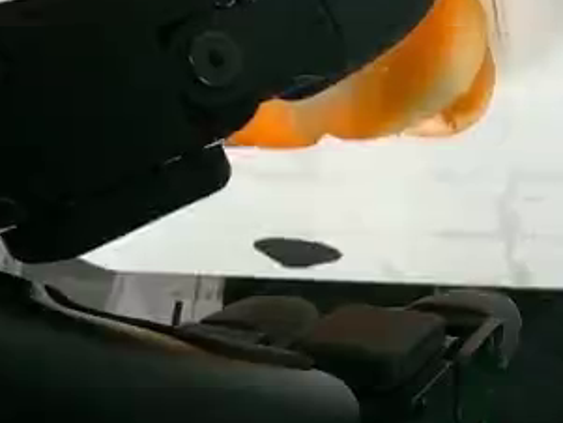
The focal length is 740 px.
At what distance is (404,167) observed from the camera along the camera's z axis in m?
0.333

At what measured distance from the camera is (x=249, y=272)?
1.928 ft

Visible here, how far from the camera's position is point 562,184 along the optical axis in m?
0.324

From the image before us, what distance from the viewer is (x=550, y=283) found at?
0.497m

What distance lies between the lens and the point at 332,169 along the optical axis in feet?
1.147

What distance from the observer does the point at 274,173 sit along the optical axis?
1.195 ft

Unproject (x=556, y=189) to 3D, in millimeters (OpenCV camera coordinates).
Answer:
(129, -10, 332)

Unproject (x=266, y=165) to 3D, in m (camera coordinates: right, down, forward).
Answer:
(-0.006, -0.022, 0.357)

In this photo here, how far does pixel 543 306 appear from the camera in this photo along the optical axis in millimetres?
758

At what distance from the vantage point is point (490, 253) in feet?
1.480

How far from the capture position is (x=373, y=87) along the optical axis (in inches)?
7.09

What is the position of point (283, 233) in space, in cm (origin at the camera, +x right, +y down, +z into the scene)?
(0.2, 1.4, 46.8)

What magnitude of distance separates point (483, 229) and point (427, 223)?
3.2 cm
